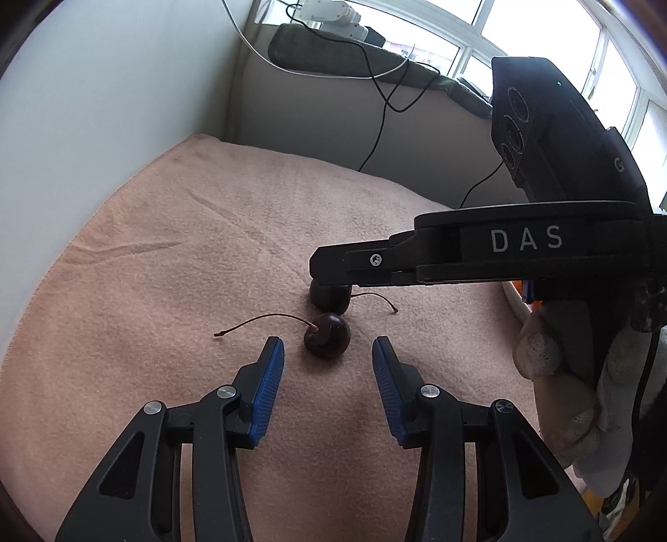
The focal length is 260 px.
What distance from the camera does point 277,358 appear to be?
109 mm

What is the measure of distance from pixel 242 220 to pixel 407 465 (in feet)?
0.65

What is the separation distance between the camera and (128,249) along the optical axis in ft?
0.44

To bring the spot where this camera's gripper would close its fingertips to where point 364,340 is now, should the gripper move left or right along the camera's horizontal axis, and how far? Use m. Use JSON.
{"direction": "right", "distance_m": 0.022}

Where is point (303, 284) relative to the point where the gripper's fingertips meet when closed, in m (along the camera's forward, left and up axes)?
(0.034, 0.016, 0.031)

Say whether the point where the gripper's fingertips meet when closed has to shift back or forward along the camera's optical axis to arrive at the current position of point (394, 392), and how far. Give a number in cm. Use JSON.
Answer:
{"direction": "back", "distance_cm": 5.4}

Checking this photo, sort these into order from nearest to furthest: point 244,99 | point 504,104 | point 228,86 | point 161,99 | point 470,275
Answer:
1. point 470,275
2. point 504,104
3. point 161,99
4. point 228,86
5. point 244,99

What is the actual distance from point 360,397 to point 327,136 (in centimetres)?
41.1

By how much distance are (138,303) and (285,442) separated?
10.9 centimetres

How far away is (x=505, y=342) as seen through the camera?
0.18 metres

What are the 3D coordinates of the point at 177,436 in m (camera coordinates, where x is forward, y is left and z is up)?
(0.061, 0.049, -0.052)

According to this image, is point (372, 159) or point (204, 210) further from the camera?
point (372, 159)

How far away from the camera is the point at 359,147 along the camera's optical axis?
1.334 feet

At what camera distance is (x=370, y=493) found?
8.8 centimetres

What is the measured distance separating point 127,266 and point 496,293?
0.32 metres

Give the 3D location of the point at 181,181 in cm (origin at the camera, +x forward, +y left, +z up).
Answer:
(20.0, 13.8, 9.0)

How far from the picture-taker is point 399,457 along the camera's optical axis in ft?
0.34

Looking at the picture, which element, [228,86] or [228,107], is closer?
[228,86]

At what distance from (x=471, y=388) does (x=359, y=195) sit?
21.6cm

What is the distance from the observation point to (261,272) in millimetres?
160

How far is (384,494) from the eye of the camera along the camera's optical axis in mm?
88

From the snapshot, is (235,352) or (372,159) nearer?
(235,352)

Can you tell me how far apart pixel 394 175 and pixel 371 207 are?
0.765ft

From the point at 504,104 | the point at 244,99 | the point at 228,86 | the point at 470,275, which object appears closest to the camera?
the point at 470,275

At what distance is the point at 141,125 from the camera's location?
0.513ft

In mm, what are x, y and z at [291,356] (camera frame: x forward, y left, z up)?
(129, 19, -41)

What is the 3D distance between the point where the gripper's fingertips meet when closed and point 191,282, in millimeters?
89
